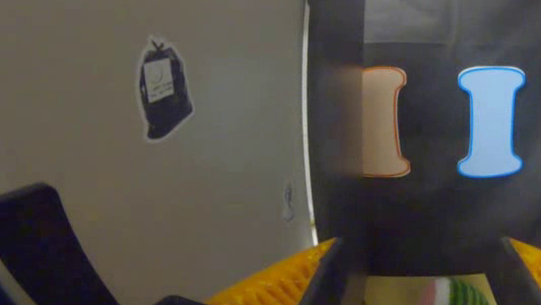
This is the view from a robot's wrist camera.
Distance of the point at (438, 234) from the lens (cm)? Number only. 80.5
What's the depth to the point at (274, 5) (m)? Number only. 0.284
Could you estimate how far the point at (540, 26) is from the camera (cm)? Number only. 52.0
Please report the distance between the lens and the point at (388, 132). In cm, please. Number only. 77.2
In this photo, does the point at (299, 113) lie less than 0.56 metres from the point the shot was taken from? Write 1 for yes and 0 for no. 1
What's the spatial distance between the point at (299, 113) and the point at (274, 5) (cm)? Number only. 13.9
